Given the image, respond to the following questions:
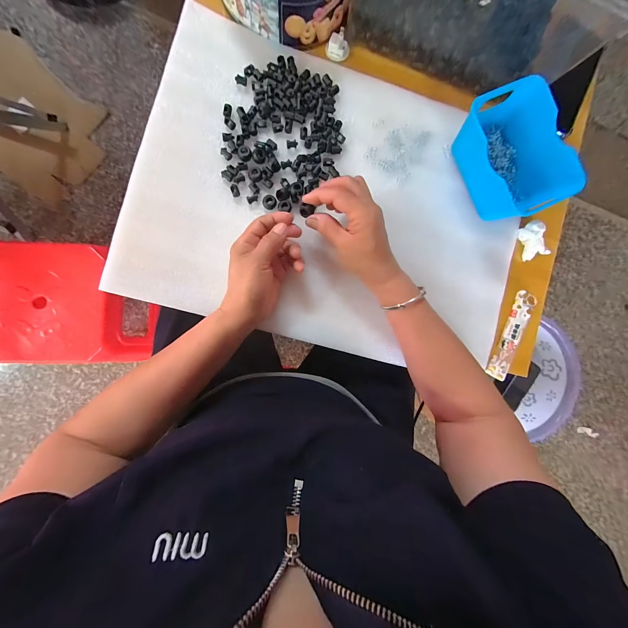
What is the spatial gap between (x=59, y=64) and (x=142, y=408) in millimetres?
1116

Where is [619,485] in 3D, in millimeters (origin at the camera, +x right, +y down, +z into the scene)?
(1065, 597, 928)

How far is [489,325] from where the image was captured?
0.382 metres

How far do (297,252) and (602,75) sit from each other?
4.404 feet

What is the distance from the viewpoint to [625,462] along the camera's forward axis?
0.924 m

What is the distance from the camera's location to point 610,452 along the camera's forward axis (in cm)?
92.5

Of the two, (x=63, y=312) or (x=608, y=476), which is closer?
(x=63, y=312)

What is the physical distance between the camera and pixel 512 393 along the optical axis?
25.67 inches

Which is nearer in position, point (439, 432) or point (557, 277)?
point (439, 432)

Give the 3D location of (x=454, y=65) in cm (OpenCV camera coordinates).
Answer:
(19.0, -33.6, 35.9)

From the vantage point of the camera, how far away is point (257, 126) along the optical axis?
0.347 m

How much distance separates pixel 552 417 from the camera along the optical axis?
619 mm

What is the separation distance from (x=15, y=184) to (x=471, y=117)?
119.9 cm

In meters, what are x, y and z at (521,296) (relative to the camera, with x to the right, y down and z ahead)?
(0.305, -0.026, 0.390)

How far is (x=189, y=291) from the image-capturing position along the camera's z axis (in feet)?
1.105

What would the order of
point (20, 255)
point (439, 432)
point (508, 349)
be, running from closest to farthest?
point (439, 432), point (508, 349), point (20, 255)

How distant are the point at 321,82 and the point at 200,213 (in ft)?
0.780

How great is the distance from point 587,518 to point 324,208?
1440 millimetres

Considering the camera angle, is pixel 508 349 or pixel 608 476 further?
pixel 608 476

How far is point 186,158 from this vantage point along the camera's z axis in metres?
0.329

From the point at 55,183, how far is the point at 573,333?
5.669 feet

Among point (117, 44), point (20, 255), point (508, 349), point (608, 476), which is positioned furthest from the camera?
point (608, 476)

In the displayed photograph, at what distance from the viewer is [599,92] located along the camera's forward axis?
3.017 feet
